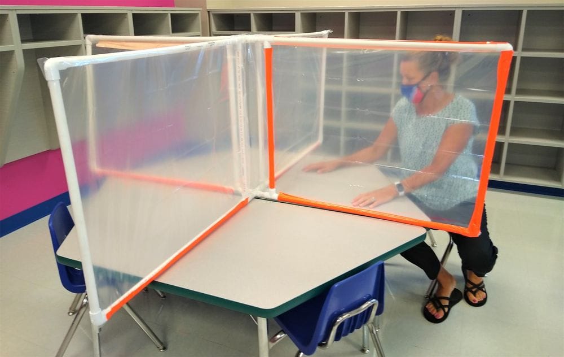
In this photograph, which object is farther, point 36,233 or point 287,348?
point 36,233

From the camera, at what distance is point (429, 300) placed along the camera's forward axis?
6.70ft

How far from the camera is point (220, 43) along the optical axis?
58.9 inches

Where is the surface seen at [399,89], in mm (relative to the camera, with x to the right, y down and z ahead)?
(405, -307, 1528)

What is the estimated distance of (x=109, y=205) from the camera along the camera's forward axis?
1.11 metres

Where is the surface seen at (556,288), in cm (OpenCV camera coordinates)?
(135, 54, 218)

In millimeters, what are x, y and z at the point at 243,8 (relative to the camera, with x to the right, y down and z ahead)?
(-325, -1425, 3715)

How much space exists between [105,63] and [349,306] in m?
0.96

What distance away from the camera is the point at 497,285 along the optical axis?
2.22 m

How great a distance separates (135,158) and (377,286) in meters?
0.84

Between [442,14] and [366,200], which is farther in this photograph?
[442,14]

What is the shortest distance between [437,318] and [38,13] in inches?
101

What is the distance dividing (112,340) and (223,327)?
1.51 ft

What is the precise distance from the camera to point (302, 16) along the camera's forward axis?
3.66 meters

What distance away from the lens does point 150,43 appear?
5.28 ft

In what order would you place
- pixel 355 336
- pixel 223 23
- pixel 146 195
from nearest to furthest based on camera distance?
1. pixel 146 195
2. pixel 355 336
3. pixel 223 23

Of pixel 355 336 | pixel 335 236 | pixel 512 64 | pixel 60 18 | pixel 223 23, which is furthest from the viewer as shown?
pixel 223 23

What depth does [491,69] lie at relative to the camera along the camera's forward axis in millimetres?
1347

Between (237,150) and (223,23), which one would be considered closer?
(237,150)

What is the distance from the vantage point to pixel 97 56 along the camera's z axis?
0.99 meters

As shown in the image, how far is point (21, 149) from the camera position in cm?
281

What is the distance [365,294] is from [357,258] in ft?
0.38

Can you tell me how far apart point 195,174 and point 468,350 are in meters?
1.30
